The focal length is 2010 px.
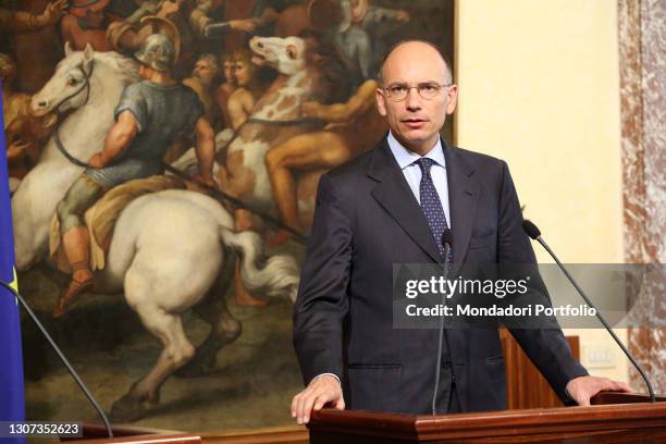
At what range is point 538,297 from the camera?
6437mm

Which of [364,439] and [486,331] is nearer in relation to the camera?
[364,439]

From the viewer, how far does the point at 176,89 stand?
8.96m

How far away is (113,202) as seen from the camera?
28.3 ft

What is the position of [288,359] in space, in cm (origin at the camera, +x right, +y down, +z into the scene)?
(-21, 65, 944)

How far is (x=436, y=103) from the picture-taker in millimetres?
6531

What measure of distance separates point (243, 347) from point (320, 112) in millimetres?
1284

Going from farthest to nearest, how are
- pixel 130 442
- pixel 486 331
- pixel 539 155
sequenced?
pixel 539 155
pixel 486 331
pixel 130 442

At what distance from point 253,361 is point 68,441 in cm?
465

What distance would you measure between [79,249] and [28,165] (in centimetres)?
43

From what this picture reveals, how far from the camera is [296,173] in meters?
9.62

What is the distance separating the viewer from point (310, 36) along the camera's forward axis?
9703mm

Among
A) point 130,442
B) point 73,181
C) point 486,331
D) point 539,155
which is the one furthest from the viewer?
point 539,155

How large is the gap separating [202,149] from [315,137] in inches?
32.9

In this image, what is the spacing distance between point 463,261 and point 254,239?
3.10 metres

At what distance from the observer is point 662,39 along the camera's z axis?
11.7 meters

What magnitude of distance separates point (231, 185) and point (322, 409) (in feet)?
13.9

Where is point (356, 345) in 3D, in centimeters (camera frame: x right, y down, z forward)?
(7, 39, 627)

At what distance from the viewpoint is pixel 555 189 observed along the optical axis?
36.8 feet

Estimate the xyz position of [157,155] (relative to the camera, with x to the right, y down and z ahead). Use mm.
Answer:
(-775, -295, 8852)

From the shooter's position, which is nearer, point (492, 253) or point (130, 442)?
point (130, 442)

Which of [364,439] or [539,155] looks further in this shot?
[539,155]

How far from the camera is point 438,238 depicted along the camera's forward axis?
636 cm
